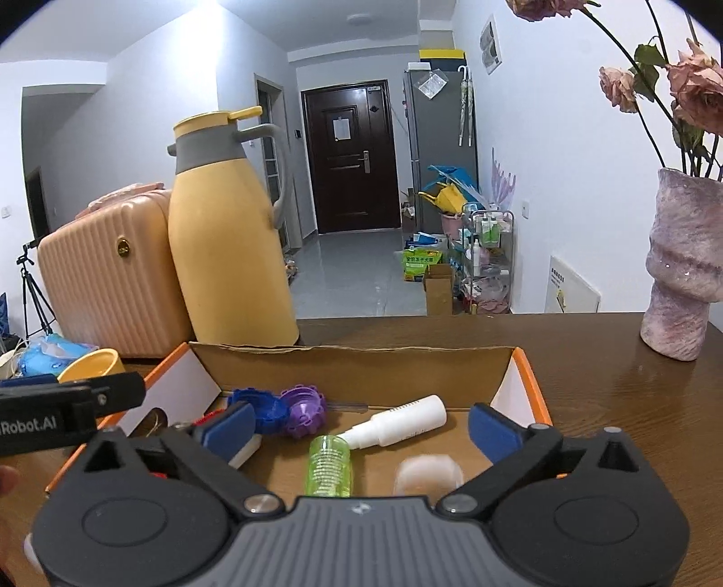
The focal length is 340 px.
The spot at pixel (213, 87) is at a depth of 1934 mm.
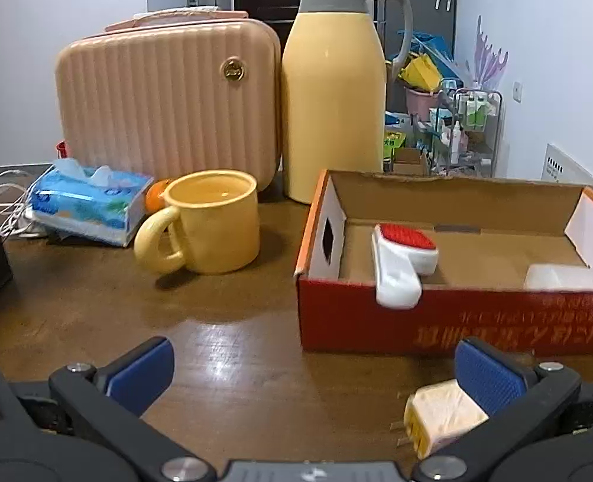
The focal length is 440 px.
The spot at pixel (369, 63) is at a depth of 509 mm.
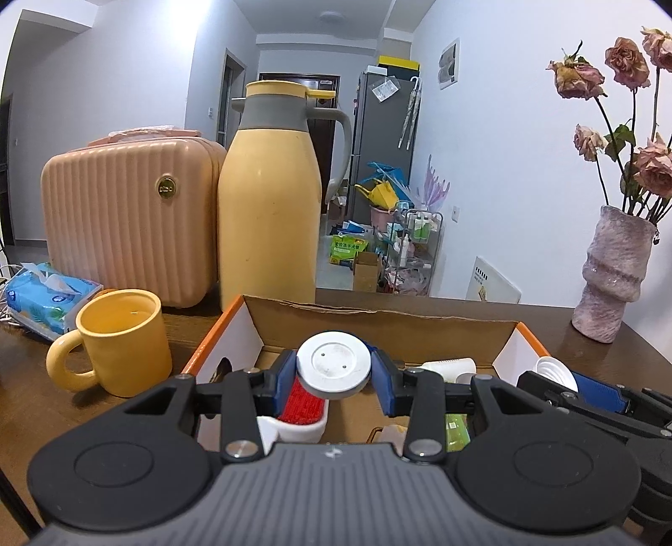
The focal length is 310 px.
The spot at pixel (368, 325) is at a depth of 334 mm.
